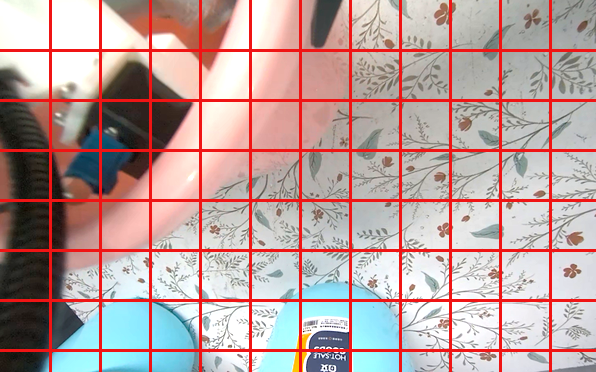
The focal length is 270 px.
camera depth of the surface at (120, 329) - 365 millimeters
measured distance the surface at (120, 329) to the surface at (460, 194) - 448 millimeters
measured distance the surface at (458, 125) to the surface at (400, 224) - 112 millimeters
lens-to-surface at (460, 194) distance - 287 millimeters
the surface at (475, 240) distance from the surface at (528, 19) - 200 millimeters
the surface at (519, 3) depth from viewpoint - 222 millimeters
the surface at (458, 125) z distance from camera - 263 millimeters
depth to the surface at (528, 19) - 226 millimeters
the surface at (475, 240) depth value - 303 millimeters
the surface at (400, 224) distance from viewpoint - 311 millimeters
